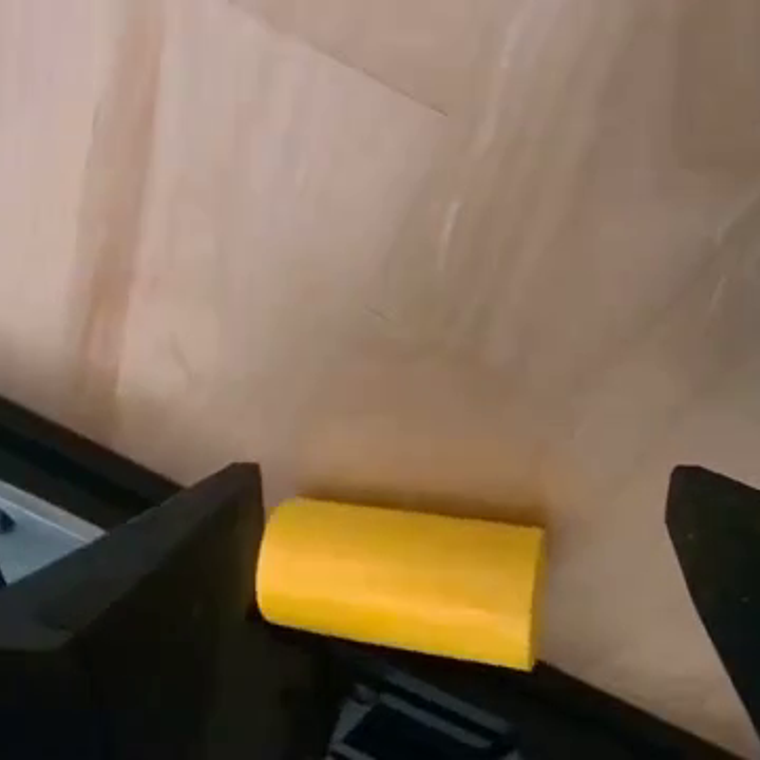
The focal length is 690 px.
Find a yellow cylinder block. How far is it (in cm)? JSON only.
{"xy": [397, 579], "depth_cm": 14.3}
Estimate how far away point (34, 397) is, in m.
0.18
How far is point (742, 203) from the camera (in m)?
0.10
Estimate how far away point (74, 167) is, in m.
0.13
